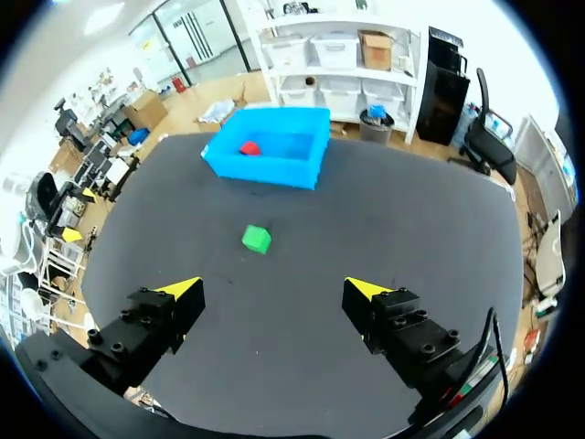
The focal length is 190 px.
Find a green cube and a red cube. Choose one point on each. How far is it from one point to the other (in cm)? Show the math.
Green cube: at (257, 238), depth ≈ 28.1 cm
Red cube: at (249, 147), depth ≈ 38.7 cm
Gap in the image plane ≈ 17.8 cm
Depth gap = 38.7 - 28.1 = 10.6 cm
Straight-line distance = √(gap in the image plane² + depth gap²) = √(17.8² + 10.6²) = 20.7 cm
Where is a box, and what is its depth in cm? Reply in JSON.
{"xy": [306, 170], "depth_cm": 29.4}
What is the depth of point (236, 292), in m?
0.275
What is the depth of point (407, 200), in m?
0.282
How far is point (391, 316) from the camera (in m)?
0.064
